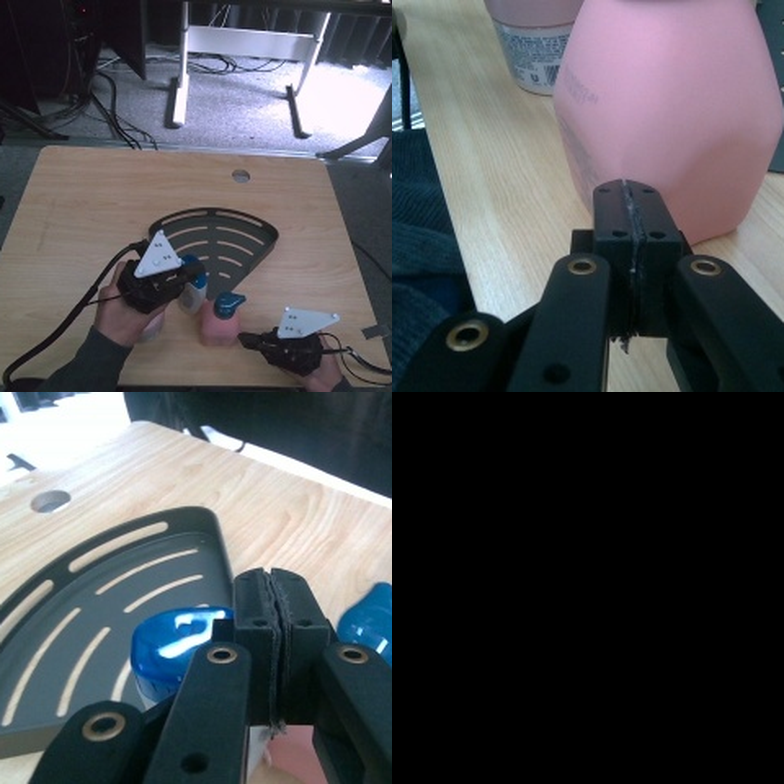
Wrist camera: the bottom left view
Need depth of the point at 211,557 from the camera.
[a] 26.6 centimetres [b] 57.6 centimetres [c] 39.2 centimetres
c
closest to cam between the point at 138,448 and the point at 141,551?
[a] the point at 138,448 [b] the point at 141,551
b
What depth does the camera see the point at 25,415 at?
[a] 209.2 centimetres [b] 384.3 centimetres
a
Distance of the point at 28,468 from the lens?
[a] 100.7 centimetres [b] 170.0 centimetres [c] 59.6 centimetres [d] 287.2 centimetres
b
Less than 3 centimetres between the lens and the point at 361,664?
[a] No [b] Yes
a
